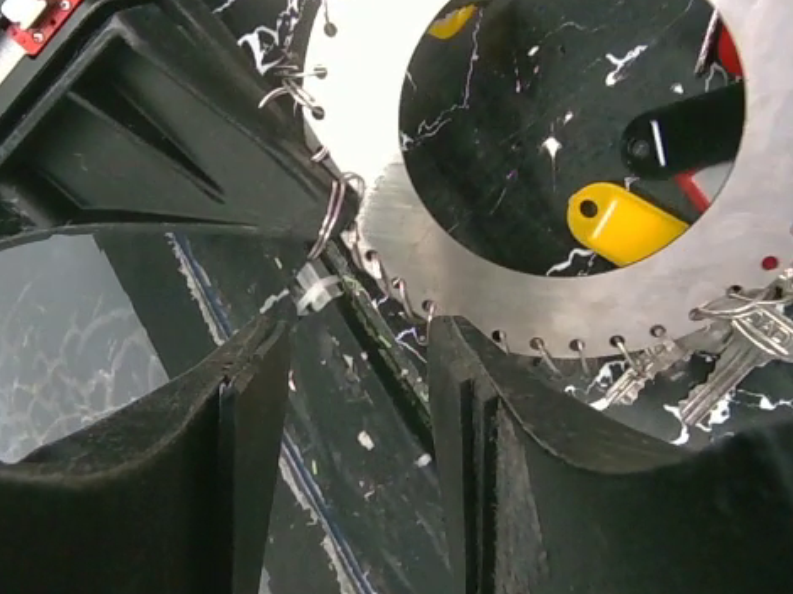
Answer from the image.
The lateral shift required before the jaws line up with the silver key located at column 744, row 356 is 119 mm to the right.
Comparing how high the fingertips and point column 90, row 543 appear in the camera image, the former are higher.
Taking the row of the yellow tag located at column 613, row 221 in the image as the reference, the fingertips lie below it.
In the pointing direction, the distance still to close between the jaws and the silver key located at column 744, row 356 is 13 mm.
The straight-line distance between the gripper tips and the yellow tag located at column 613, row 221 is 85 mm.
